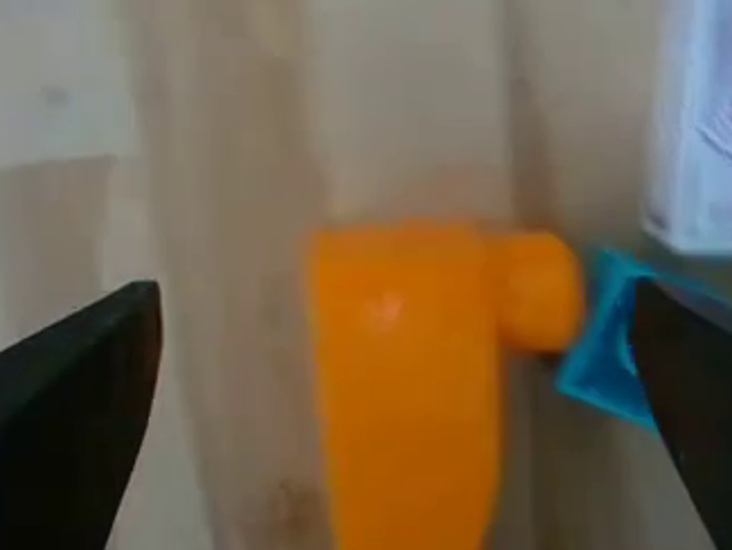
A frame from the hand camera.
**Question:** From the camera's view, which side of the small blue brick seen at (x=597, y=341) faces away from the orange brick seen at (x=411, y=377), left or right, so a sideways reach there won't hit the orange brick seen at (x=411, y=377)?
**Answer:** Right

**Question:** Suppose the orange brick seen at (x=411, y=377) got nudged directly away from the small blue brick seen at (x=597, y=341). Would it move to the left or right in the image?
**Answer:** Left

